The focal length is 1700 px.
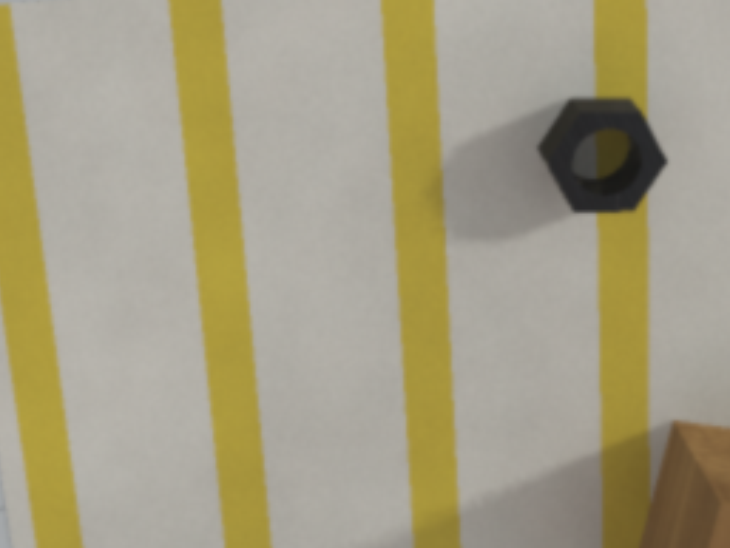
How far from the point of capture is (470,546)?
0.971ft

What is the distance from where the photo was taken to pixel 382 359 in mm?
282

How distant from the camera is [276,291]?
276 mm

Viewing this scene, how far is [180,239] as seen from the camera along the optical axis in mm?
272

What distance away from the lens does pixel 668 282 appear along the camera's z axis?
281 millimetres

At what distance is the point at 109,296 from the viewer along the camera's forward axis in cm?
27.4

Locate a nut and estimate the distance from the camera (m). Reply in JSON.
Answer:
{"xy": [626, 177], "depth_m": 0.269}

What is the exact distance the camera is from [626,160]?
0.894ft
